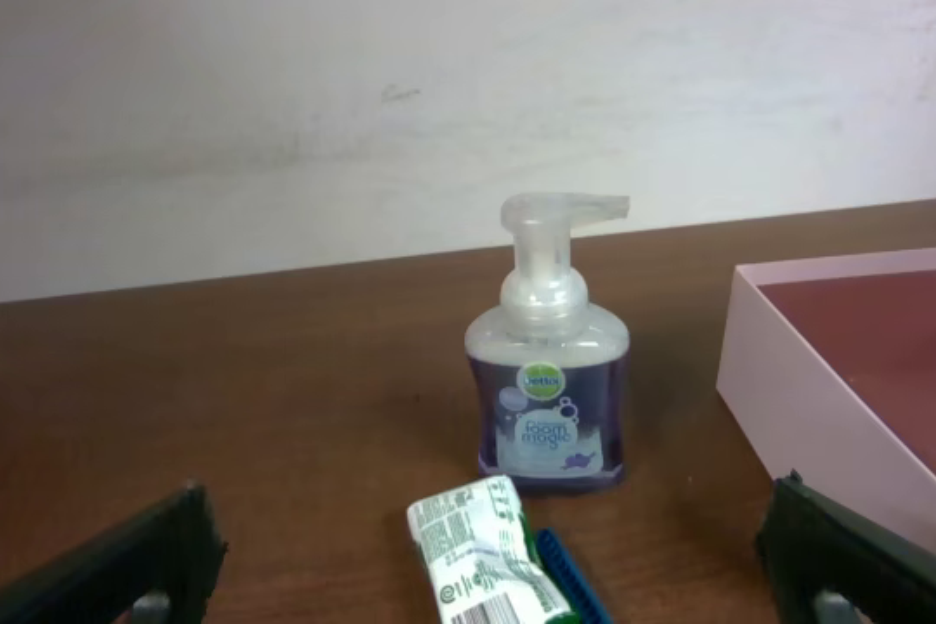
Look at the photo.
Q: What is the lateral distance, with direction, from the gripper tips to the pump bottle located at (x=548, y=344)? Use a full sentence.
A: Centering the tool tip on the pump bottle located at (x=548, y=344) calls for a sideways translation of 26 millimetres to the right.
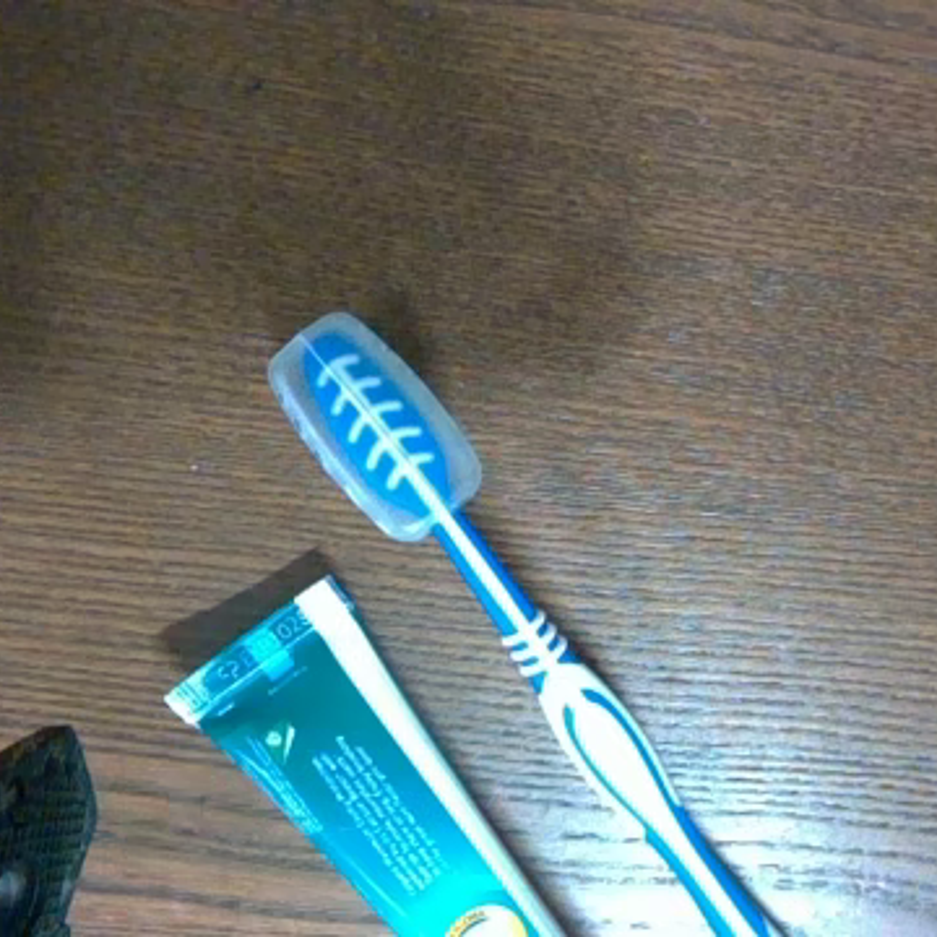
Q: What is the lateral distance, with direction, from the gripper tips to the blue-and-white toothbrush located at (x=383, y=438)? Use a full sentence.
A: Centering the tool tip on the blue-and-white toothbrush located at (x=383, y=438) calls for a sideways translation of 17 millimetres to the left.
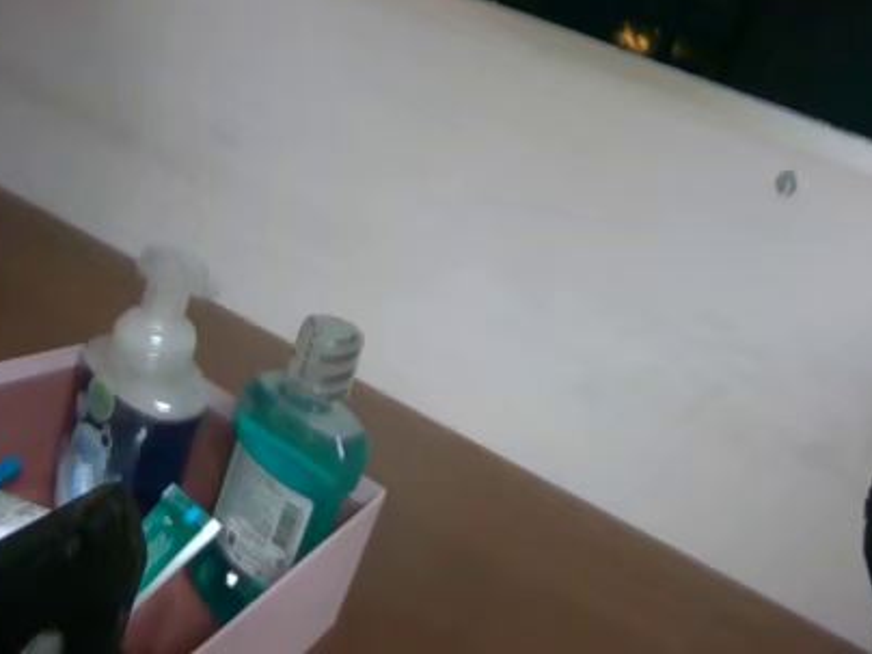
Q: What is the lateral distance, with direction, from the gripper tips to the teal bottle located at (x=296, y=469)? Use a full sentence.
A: Centering the tool tip on the teal bottle located at (x=296, y=469) calls for a sideways translation of 89 millimetres to the left.
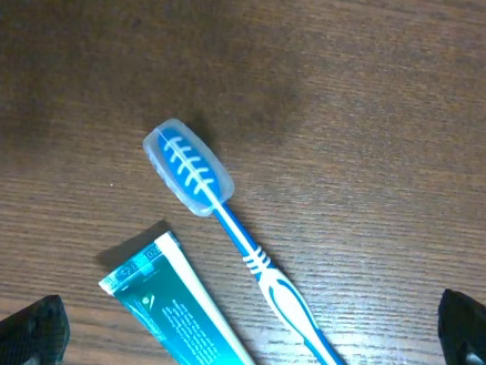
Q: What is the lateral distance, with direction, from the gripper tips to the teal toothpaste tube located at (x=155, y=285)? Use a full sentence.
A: Centering the tool tip on the teal toothpaste tube located at (x=155, y=285) calls for a sideways translation of 34 millimetres to the left.
